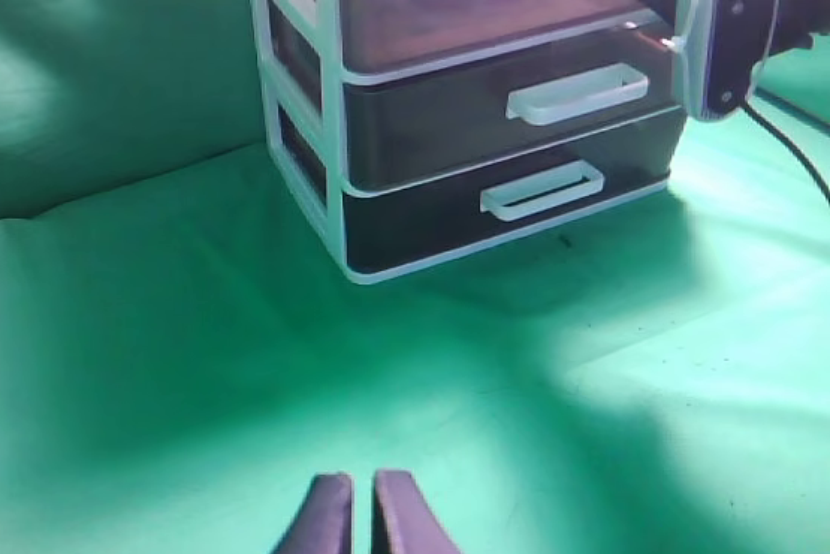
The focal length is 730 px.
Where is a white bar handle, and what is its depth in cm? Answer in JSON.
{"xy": [546, 190], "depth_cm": 62.2}
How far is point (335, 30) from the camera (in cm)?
48.3
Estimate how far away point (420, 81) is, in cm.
50.4
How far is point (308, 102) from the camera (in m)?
0.610
